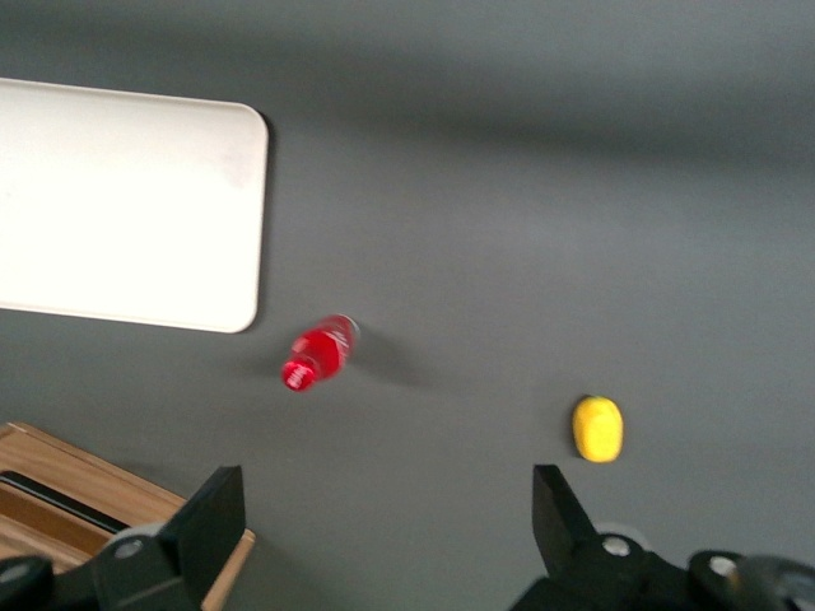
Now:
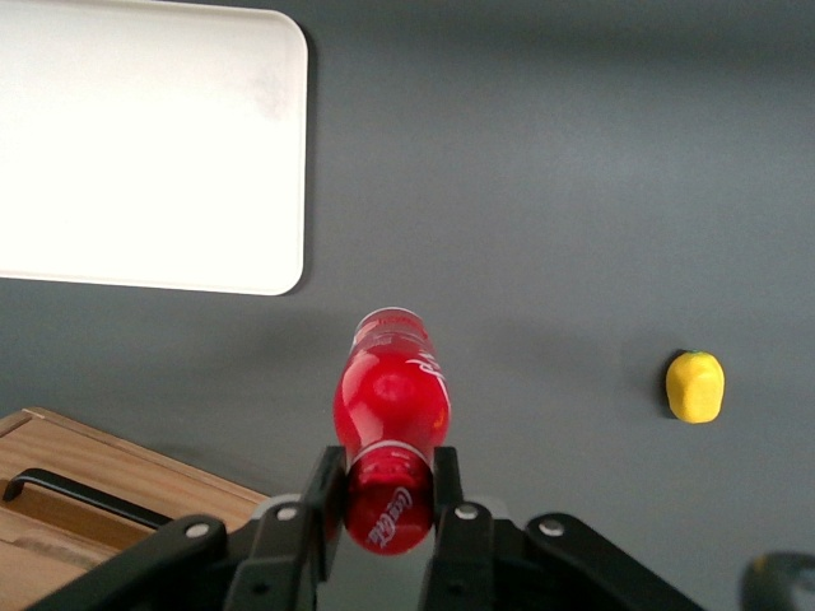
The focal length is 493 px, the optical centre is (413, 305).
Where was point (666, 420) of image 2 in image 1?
[573, 458]
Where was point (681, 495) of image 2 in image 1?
hidden
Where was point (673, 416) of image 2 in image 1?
[578, 455]
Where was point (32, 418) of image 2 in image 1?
[15, 431]
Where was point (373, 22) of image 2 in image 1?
[322, 113]
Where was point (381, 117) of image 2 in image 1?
[326, 188]
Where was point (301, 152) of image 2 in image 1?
[259, 214]
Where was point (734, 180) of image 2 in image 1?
[626, 249]
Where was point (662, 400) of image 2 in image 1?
[570, 440]
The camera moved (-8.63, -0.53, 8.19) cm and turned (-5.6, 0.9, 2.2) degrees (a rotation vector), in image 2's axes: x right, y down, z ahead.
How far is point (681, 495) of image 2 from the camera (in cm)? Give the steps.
Match in image 1: hidden, so can't triangulate
Depth by eye ≈ 57.9 cm
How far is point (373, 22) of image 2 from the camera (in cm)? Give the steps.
Match in image 1: (322, 113)
Lens distortion: small
With the camera's turn undone = (322, 113) rotated by (5.6, -0.9, -2.2) degrees = (301, 58)
Shift in x = 301 - 373 = -72 px
Pixels from centre = 301 - 413 = -112 px
Depth = (focal length * move right - pixels from centre * move ahead) / shift = (493 * (-8.63) - (-112) * 8.19) / (-72) = (-4254.59 - (-917.28)) / (-72) = -3337.31 / (-72) = 46.4 cm
